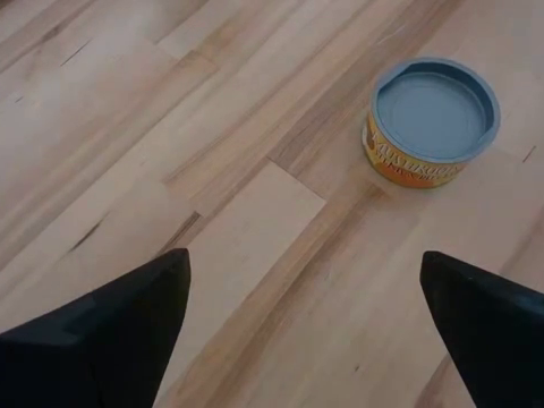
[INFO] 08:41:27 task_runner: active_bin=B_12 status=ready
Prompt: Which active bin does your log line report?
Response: The log line reports the active bin as B_12.

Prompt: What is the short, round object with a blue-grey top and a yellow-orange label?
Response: A low can

Prompt: How far does the camera sit from the low can at [431, 122] (mm)? No need to be exact.
Response: 189 millimetres

Prompt: The surface at [356, 152] and the surface at [180, 303]: which is further from the camera?
Response: the surface at [356, 152]

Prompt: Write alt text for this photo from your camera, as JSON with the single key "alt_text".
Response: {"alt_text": "A small can with a yellow-orange label and blue-grey top on a wooden surface, with two black gripper fingers at the bottom corners."}

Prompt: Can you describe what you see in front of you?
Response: I see a short can with a blue-grey top and a yellow-orange label on a wood-plank surface, with my two black gripper fingers reaching in from the lower corners.

